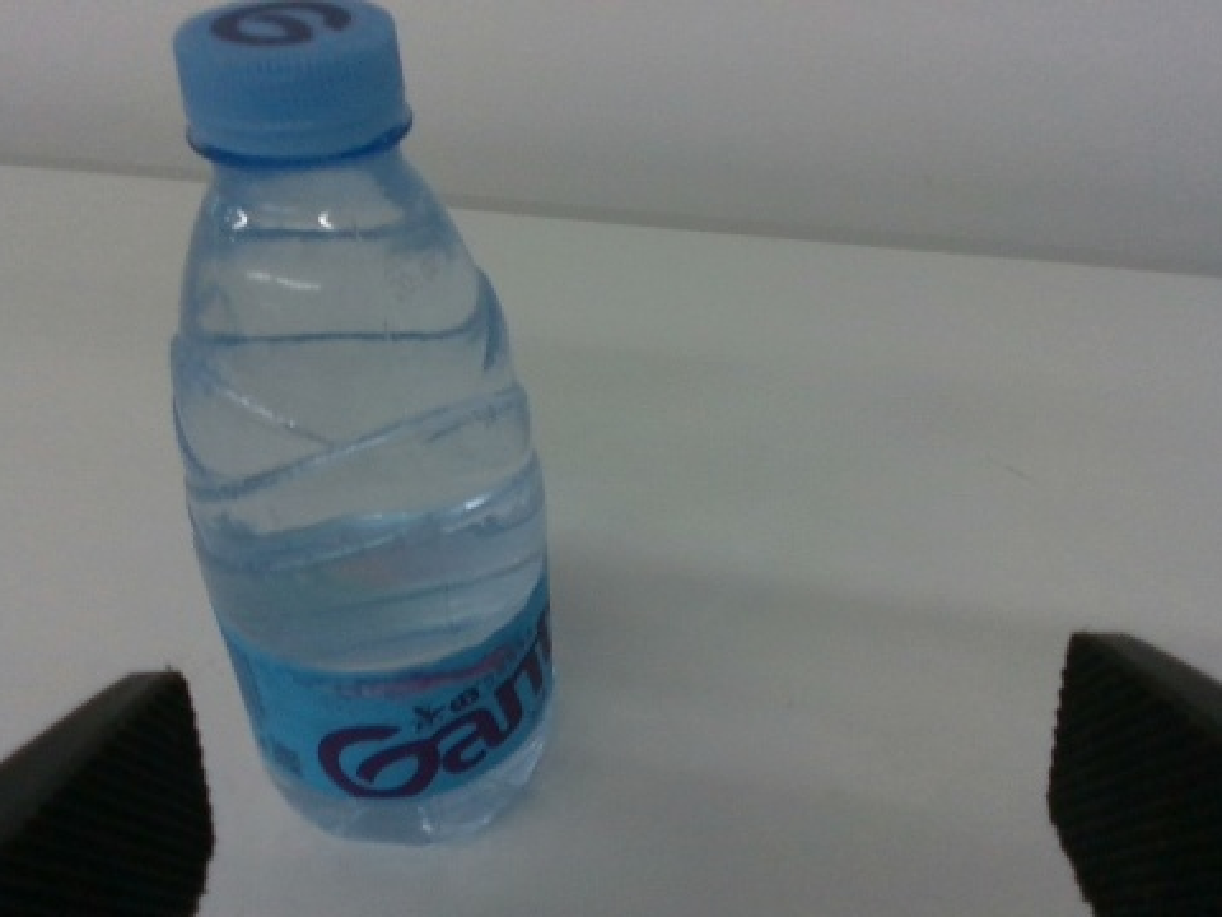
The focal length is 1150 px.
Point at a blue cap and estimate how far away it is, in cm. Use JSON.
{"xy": [288, 64], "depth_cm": 15.5}
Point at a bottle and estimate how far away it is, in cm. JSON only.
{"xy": [350, 406], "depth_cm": 18.1}
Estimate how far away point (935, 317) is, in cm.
42.2
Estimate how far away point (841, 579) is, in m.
0.308
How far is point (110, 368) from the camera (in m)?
0.395
